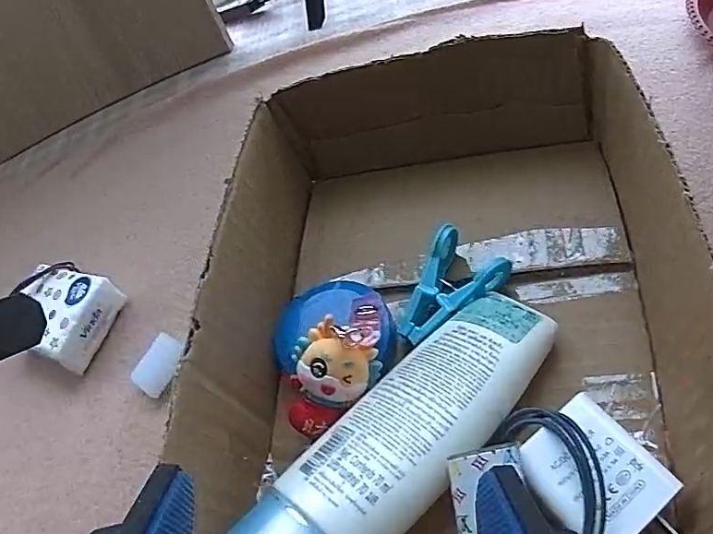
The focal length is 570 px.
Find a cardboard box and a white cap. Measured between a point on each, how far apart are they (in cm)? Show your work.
Cardboard box: pixel (526, 139), depth ~ 26.2 cm
White cap: pixel (152, 373), depth ~ 27.0 cm
Difference in the image plane ~ 21.8 cm
Depth difference = 27.0 - 26.2 = 0.8 cm
Total distance = sqrt(difference in the image plane**2 + depth difference**2) = sqrt(21.8**2 + 0.8**2) = 21.8 cm
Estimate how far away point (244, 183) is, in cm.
24.0
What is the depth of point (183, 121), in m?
0.404
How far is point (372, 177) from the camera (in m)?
0.291
